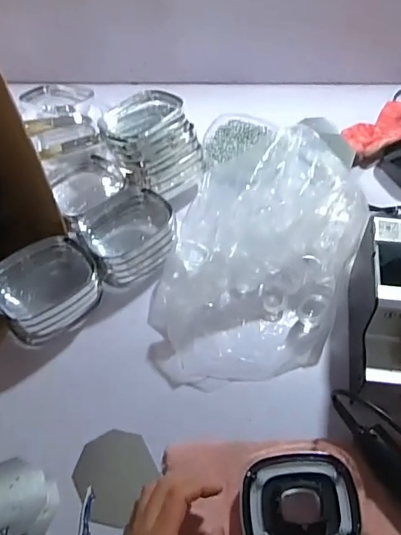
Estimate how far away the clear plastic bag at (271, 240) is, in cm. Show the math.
Opposite edges: (304, 125), (203, 389)
True size ≈ 38.1 cm
Size in the image = √((304 − 203)² + (389 − 125)²) = 283 px
Focal length ≈ 470 px
Distance from the camera = focal length × true size ÷ size in the image = 470 × 38.1 ÷ 283 = 63.3 cm
